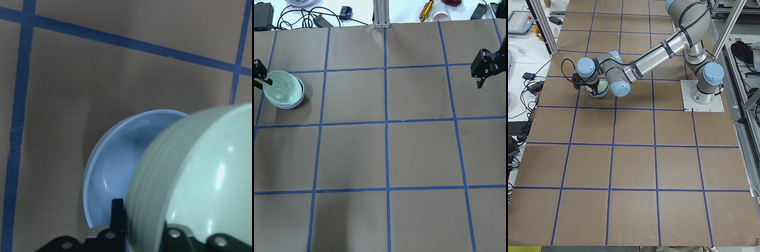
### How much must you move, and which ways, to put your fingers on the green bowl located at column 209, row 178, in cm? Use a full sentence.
The move that takes the tool tip to the green bowl located at column 209, row 178, in its own frame, is 7.1 centimetres right, 0.4 centimetres up and 5.9 centimetres forward.

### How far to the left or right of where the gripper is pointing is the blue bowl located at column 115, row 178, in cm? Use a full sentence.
In the left-right direction, the blue bowl located at column 115, row 178 is displaced from the claw by 1.4 centimetres left.

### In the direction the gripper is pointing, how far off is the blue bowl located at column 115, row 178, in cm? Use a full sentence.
Along the tool axis, the blue bowl located at column 115, row 178 sits beyond the tool tip by 8.4 centimetres.

